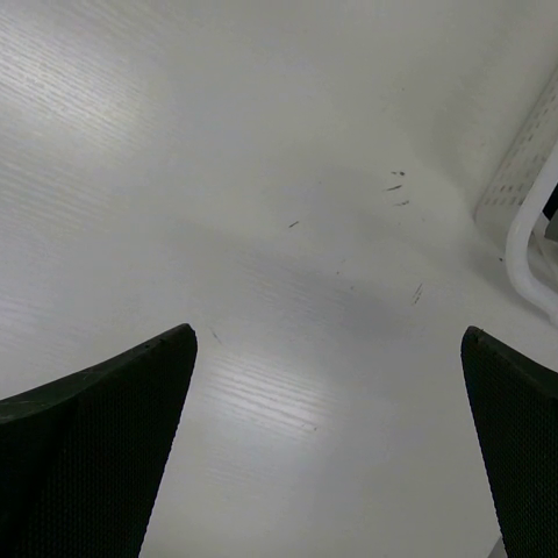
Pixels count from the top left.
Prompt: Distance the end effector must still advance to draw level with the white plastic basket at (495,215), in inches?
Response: That'd be 6.2 in.

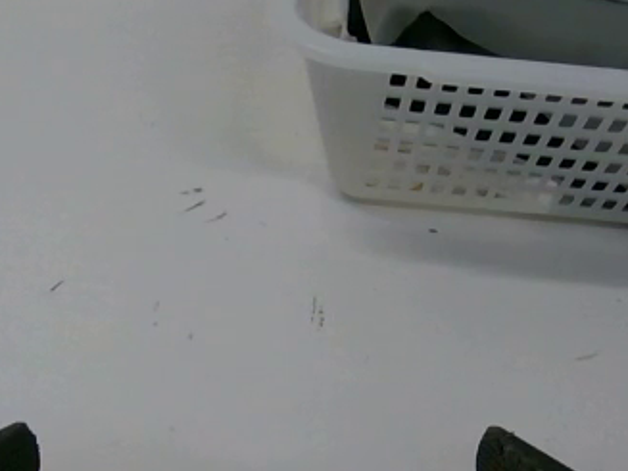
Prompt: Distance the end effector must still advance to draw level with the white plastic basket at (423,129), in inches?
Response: That'd be 7.6 in.

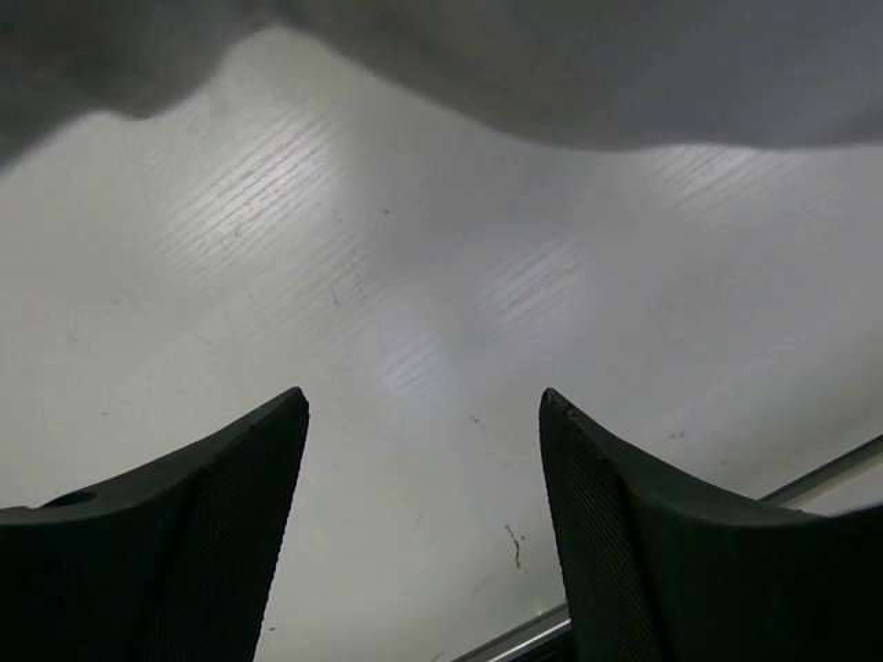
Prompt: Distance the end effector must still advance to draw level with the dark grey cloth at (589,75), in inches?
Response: That'd be 5.8 in.

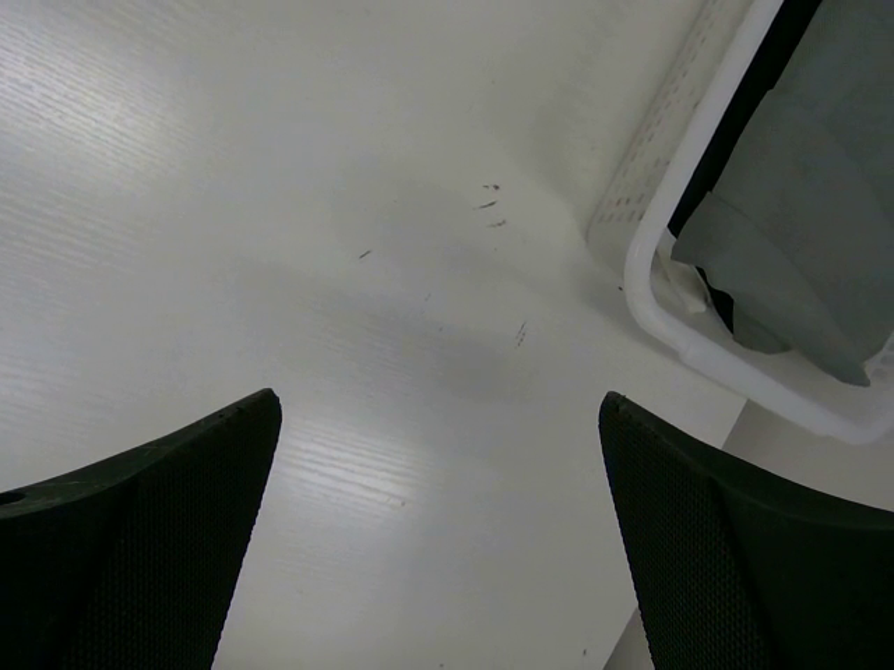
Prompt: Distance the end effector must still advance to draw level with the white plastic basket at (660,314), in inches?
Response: That'd be 4.0 in.

